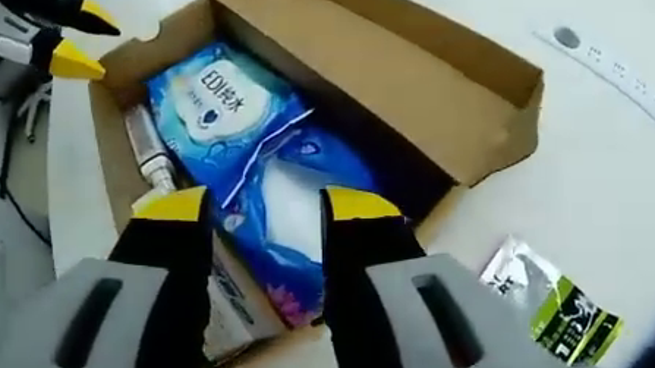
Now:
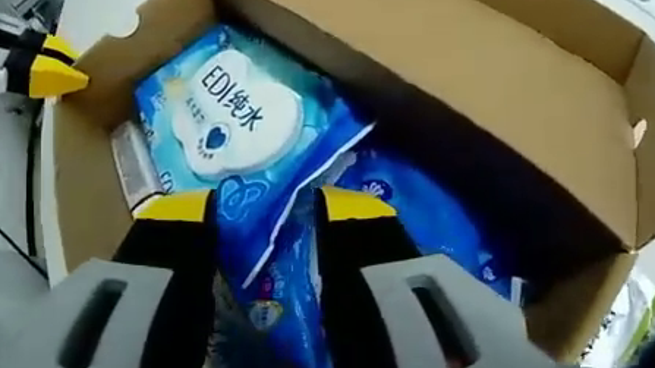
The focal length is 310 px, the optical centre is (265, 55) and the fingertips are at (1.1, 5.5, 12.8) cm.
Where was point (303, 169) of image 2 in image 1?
[265, 134]
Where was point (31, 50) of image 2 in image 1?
[57, 35]
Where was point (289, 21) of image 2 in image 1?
[268, 44]
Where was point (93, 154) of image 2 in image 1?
[111, 125]
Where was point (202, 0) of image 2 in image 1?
[207, 22]
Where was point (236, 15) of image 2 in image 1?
[230, 36]
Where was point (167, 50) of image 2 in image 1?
[177, 56]
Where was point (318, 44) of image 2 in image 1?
[285, 61]
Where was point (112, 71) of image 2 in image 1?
[131, 66]
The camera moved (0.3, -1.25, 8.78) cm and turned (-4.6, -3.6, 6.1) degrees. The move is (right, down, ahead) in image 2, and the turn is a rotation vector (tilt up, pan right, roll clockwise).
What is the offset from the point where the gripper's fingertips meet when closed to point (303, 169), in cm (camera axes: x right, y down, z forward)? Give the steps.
In image 1: (265, 134)
Lens distortion: small
With the camera's turn undone = (265, 134) rotated by (4.6, 3.6, -6.1) degrees = (291, 107)
Disparity in y = 107 - 169 = -62 px
Pixels from centre = 107 - 55 = 52 px
Depth = (focal length * move down - pixels from centre * move ahead) / disparity = (310 * (-1.25) - 52 * 8.78) / (-62) = (-387.5 - 456.56) / (-62) = -844.06 / (-62) = 13.6 cm
Right of the camera ~ 1.8 cm
Down from the camera ~ 5.3 cm
Offset = (right, down, depth) - fingertips = (1.8, 5.3, 13.6) - (1.1, 5.5, 12.8) = (0.7, -0.2, 0.8) cm
Between the fingers? maybe
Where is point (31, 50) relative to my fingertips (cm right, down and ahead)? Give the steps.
In image 1: (57, 35)
Lens distortion: too large to triangulate
Depth by eye ~ 19.8 cm
Right of the camera ~ -18.9 cm
Down from the camera ~ -0.4 cm
Offset = (right, down, depth) - fingertips = (-18.9, -0.4, 19.8) - (1.1, 5.5, 12.8) = (-20.0, -5.9, 7.0) cm
Between the fingers? no
